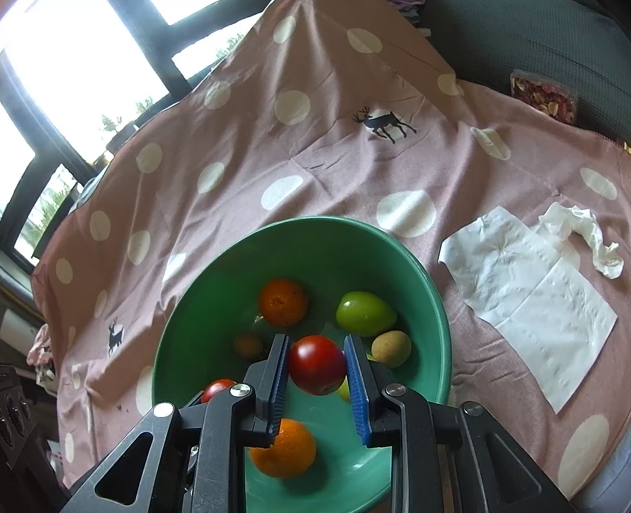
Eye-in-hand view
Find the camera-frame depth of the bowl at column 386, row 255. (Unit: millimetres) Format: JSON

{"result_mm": 151}

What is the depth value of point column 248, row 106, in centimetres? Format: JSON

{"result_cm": 43.3}

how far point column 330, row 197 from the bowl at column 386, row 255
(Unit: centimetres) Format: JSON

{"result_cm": 17.2}

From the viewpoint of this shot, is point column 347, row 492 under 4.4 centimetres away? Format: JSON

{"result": false}

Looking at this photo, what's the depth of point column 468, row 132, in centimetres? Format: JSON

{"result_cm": 28.1}

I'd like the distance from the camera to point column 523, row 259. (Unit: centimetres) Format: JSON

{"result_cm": 17.3}

